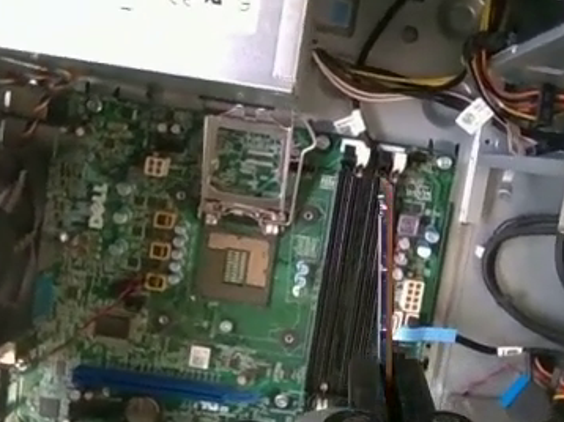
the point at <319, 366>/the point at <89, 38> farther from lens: the point at <319, 366>
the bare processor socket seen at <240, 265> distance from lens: 0.369m
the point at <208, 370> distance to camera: 0.379m
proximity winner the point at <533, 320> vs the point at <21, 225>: the point at <21, 225>
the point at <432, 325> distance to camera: 0.368m
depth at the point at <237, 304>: 0.372m
